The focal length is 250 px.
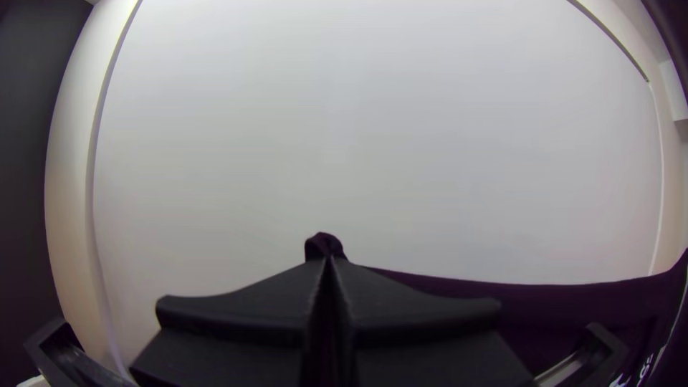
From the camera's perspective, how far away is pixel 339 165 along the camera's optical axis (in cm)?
36.8

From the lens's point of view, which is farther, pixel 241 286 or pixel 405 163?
pixel 241 286

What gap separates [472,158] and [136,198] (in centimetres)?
65.2

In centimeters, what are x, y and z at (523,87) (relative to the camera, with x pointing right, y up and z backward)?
(35.8, 20.1, -30.9)

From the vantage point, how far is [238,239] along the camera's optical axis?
394 millimetres

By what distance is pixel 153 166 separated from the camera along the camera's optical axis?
1.343 feet

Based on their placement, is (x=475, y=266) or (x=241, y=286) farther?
(x=241, y=286)

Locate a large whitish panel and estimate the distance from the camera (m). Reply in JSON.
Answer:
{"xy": [386, 142], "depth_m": 0.357}

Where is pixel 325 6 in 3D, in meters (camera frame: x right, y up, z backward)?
(-0.002, 0.336, -0.339)

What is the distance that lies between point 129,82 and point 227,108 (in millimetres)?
342

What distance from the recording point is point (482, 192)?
0.346 m

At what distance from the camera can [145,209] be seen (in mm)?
417

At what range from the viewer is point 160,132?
1.320ft

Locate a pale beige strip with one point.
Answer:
(68,180)

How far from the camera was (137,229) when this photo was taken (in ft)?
1.391

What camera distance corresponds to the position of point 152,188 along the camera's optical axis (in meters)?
0.412

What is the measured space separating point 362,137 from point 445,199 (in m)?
0.160

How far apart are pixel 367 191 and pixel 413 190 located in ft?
0.231
